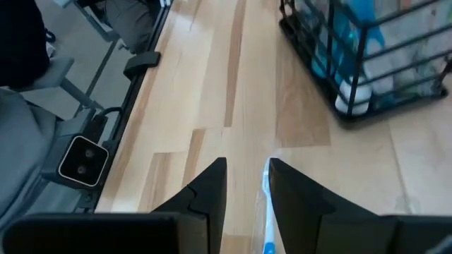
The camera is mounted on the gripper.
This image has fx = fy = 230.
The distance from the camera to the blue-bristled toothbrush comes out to 16.5cm.
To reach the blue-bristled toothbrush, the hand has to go right.
